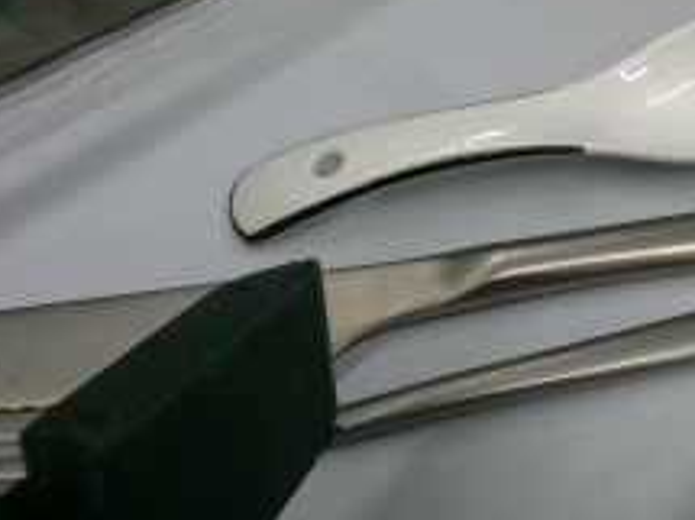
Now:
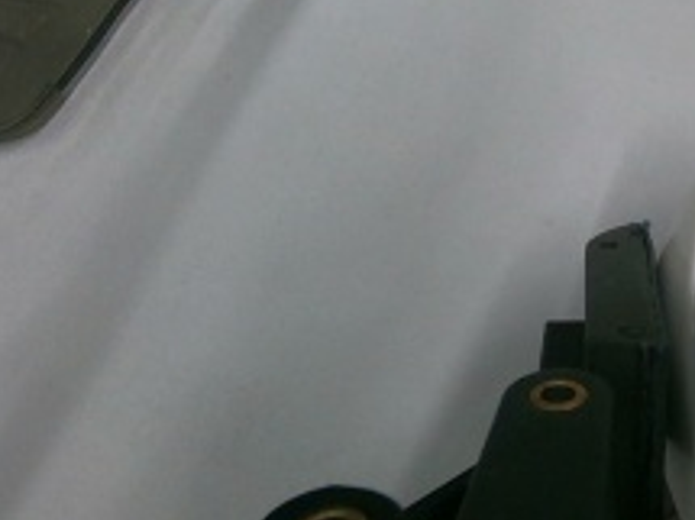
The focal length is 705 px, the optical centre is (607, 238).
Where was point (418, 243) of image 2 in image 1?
[559, 40]
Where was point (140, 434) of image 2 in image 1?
[348, 72]
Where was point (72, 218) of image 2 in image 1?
out of view
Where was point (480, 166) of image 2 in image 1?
[613, 17]
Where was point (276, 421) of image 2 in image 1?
[433, 93]
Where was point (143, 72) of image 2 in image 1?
out of view
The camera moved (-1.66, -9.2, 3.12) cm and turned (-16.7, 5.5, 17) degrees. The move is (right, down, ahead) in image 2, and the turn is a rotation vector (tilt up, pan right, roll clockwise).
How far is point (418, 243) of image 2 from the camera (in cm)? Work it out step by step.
Match in image 1: (559, 40)
Lens distortion: small
Corrected for the turn = (559, 40) rotated by (16.7, -5.5, -17) degrees = (381, -173)
Parallax in y = -173 − 243 = -416 px
Pixels from centre = -173 − 238 = -411 px
Depth = (focal length × move down − pixels from centre × move ahead) ÷ parallax = (705 × (-9.2) − (-411) × 3.12) ÷ (-416) = (-6486 − (-1282.32)) ÷ (-416) = -5203.68 ÷ (-416) = 12.5 cm
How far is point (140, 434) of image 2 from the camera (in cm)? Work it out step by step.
Match in image 1: (348, 72)
Lens distortion: small
Corrected for the turn = (348, 72) rotated by (16.7, -5.5, -17) degrees = (159, -66)
Parallax in y = -66 − 434 = -500 px
Pixels from centre = -66 − 238 = -304 px
Depth = (focal length × move down − pixels from centre × move ahead) ÷ parallax = (705 × (-9.2) − (-304) × 3.12) ÷ (-500) = (-6486 − (-948.48)) ÷ (-500) = -5537.52 ÷ (-500) = 11.1 cm
